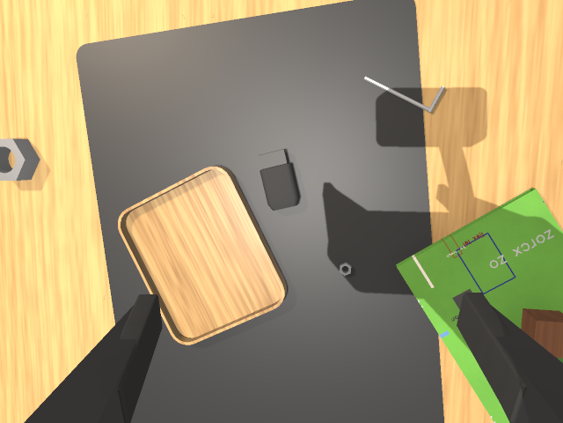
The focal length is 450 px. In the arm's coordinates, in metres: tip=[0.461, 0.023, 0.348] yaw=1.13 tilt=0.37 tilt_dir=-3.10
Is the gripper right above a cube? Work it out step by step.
Cube: pixel (544, 329)
Spot straight below the gripper: (340, 203)
Offset right in the image ≈ 0.155 m
Offset up in the image ≈ -0.089 m
Image right, in the arm's axes = (cos(yaw), sin(yaw)) = (cos(1.13), sin(1.13)) = (0.427, 0.904)
Image up, in the arm's axes = (-sin(yaw), cos(yaw)) = (-0.904, 0.427)
Move = offset right × image right + offset up × image up = 0.155 × (0.427, 0.904) + (-0.089) × (-0.904, 0.427) = (0.147, 0.102) m
New position = tip + move = (0.461, 0.023) + (0.147, 0.102) = (0.608, 0.125) m
Distance to move = √(0.147² + 0.102²) = 0.179 m
Lined up (within 0.02 m)? 0.179 ≥ 0.02, so no
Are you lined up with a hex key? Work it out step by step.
Hex key: pixel (406, 98)
Spot straight below the gripper: (340, 203)
Offset right in the image ≈ 0.053 m
Offset up in the image ≈ 0.087 m
Image right, in the arm's axes = (cos(yaw), sin(yaw)) = (cos(1.13), sin(1.13)) = (0.427, 0.904)
Image up, in the arm's axes = (-sin(yaw), cos(yaw)) = (-0.904, 0.427)
Move = offset right × image right + offset up × image up = 0.053 × (0.427, 0.904) + 0.087 × (-0.904, 0.427) = (-0.056, 0.085) m
New position = tip + move = (0.461, 0.023) + (-0.056, 0.085) = (0.405, 0.108) m
Distance to move = √((-0.056)² + 0.085²) = 0.102 m
Lined up (within 0.02 m)? 0.102 ≥ 0.02, so no
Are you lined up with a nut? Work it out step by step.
Nut: pixel (345, 272)
Spot straight below the gripper: (340, 203)
Offset right in the image ≈ 0.005 m
Offset up in the image ≈ -0.061 m
Image right, in the arm's axes = (cos(yaw), sin(yaw)) = (cos(1.13), sin(1.13)) = (0.427, 0.904)
Image up, in the arm's axes = (-sin(yaw), cos(yaw)) = (-0.904, 0.427)
Move = offset right × image right + offset up × image up = 0.005 × (0.427, 0.904) + (-0.061) × (-0.904, 0.427) = (0.057, -0.022) m
New position = tip + move = (0.461, 0.023) + (0.057, -0.022) = (0.518, 0.001) m
Distance to move = √(0.057² + (-0.022)²) = 0.061 m
Lined up (within 0.02 m)? 0.061 ≥ 0.02, so no
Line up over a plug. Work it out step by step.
Plug: pixel (278, 180)
Spot straight below the gripper: (340, 203)
Offset right in the image ≈ -0.053 m
Offset up in the image ≈ 0.020 m
Image right, in the arm's axes = (cos(yaw), sin(yaw)) = (cos(1.13), sin(1.13)) = (0.427, 0.904)
Image up, in the arm's axes = (-sin(yaw), cos(yaw)) = (-0.904, 0.427)
Move = offset right × image right + offset up × image up = -0.053 × (0.427, 0.904) + 0.020 × (-0.904, 0.427) = (-0.041, -0.039) m
New position = tip + move = (0.461, 0.023) + (-0.041, -0.039) = (0.420, -0.016) m
Distance to move = √((-0.041)² + (-0.039)²) = 0.057 m
Lined up already (within 0.02 m)? 0.057 ≥ 0.02, so no
